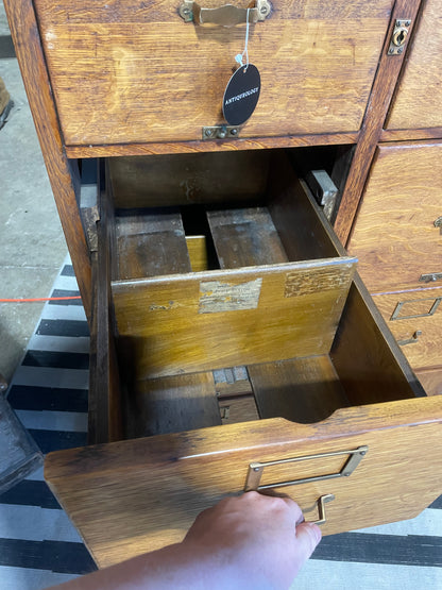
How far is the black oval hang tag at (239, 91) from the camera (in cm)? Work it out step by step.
Edges: (252, 64), (231, 126)
Real span ≈ 7.7 cm
Apparent span = √((252 - 231)² + (126 - 64)²) = 65 px
Focal length ≈ 440 px
Depth = focal length × real span / apparent span = 440 × 7.7 / 65 = 52.1 cm
